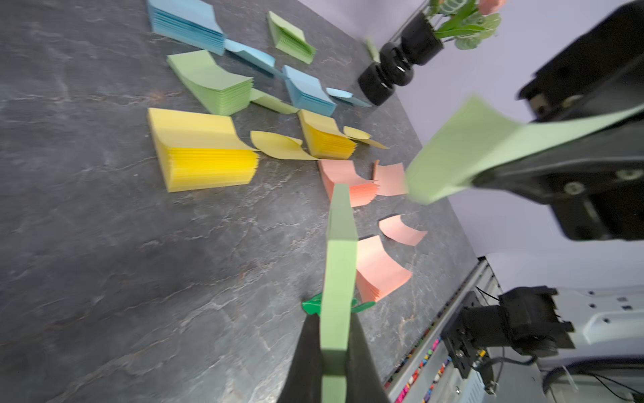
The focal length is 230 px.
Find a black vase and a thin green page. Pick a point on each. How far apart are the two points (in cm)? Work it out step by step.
Black vase: at (419, 46), depth ≈ 48.5 cm
Thin green page: at (504, 141), depth ≈ 8.6 cm
Gap across the image ≈ 31.5 cm
Depth gap = 48.5 − 8.6 = 39.9 cm
Distance = √(gap across the image² + depth gap²) = √(31.5² + 39.9²) = 50.8 cm
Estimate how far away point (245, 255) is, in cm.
21.8
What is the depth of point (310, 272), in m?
0.257
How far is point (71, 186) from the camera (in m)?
0.159
